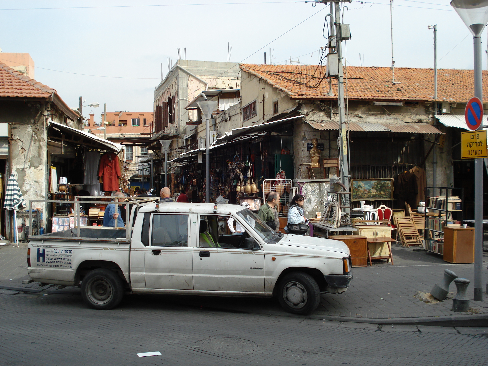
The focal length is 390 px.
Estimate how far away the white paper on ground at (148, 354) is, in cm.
434.8
